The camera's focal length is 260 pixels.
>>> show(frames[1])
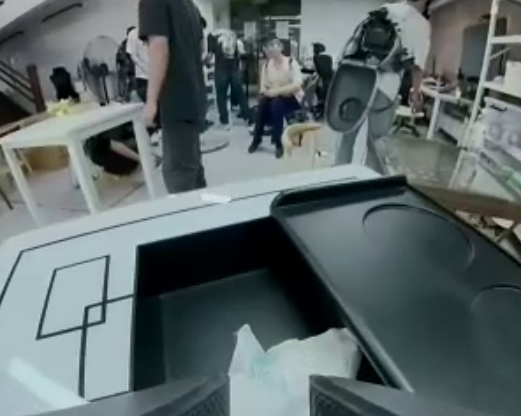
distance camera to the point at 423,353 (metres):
0.102
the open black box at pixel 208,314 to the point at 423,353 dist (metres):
0.155
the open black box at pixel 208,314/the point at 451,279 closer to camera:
point at 451,279
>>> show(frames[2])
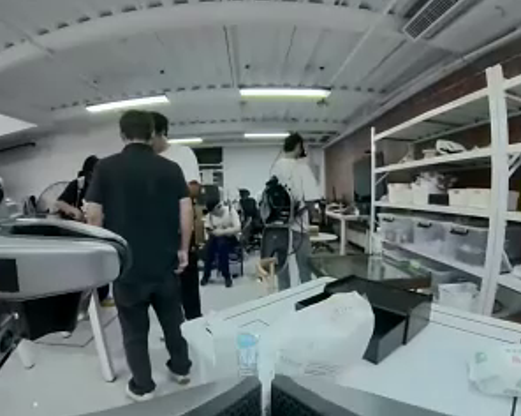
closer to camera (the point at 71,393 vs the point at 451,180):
point at 71,393
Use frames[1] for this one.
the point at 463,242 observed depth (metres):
0.172
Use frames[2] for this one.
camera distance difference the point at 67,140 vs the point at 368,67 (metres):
1.144
